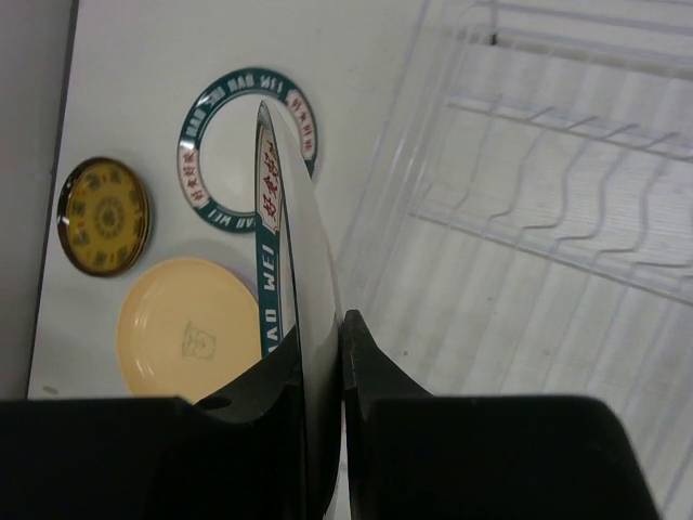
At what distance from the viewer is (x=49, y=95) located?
2.133ft

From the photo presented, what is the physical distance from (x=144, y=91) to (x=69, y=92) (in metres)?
0.136

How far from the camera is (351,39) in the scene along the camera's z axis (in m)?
0.439

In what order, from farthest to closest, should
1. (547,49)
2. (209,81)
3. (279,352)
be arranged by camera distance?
1. (209,81)
2. (547,49)
3. (279,352)

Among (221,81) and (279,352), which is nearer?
(279,352)

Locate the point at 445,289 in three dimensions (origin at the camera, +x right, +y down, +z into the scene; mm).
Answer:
(92, 25, 406)

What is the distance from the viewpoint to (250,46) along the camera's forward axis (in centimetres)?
48.0

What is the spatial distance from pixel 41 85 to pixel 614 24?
74.6 cm

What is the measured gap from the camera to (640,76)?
352 millimetres

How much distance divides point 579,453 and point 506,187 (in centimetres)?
38.8

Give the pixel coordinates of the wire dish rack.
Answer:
[541, 249]

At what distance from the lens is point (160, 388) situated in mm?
506

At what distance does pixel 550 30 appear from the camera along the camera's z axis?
37.5cm

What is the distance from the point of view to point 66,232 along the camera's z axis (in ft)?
1.822

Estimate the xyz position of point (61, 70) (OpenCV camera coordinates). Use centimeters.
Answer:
(-44.9, -30.0, 66.1)

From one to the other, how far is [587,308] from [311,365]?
0.344 m

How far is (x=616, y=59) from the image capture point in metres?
0.358

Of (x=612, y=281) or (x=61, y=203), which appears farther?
(x=61, y=203)
